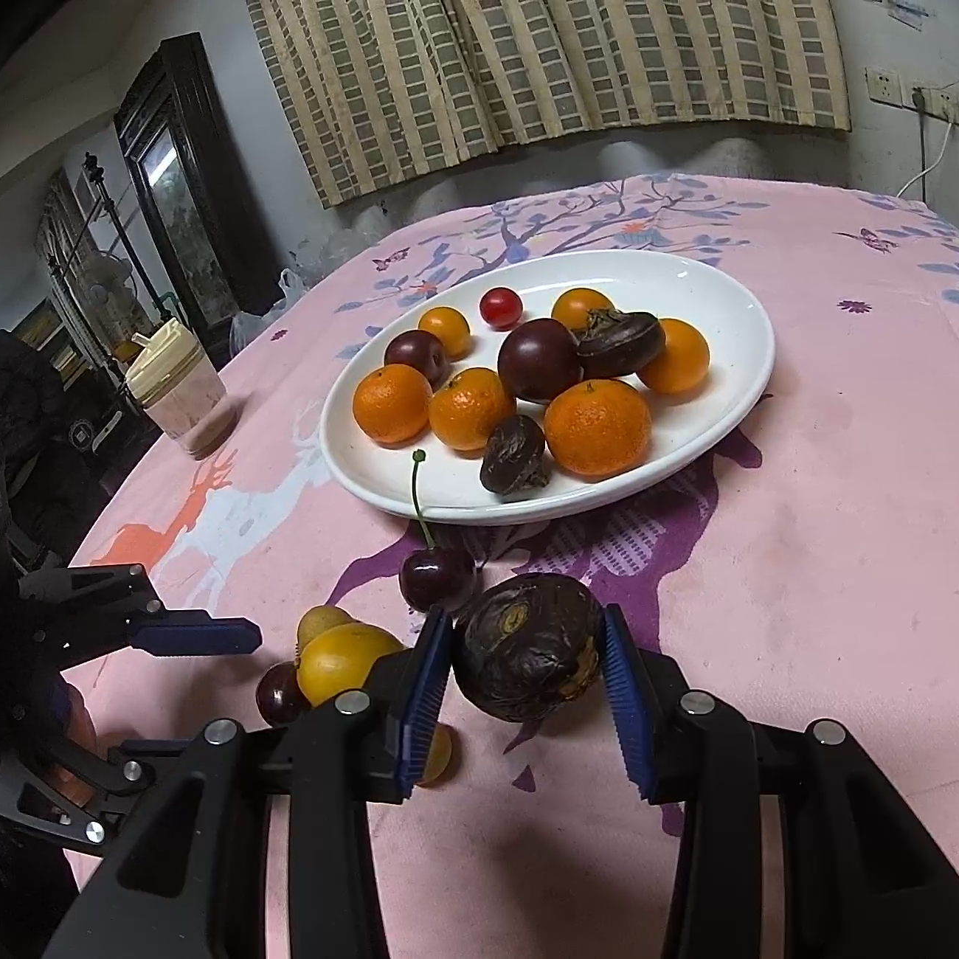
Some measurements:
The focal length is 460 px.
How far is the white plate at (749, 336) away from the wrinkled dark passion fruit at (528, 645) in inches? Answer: The vector from the white plate to the wrinkled dark passion fruit has a length of 7.6 inches.
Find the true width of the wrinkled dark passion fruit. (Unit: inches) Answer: Width-wise, the wrinkled dark passion fruit comes in at 1.4 inches.
